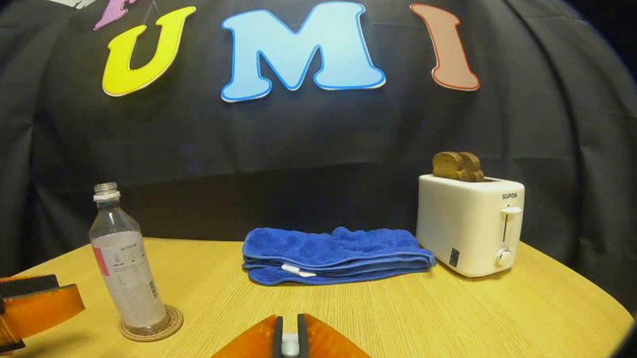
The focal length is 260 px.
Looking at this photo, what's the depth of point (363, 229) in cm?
about 57.7 centimeters
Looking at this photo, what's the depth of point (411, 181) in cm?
about 57.0 centimeters
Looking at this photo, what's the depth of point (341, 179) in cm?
about 56.8 centimeters
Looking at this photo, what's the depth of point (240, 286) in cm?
about 34.6 centimeters
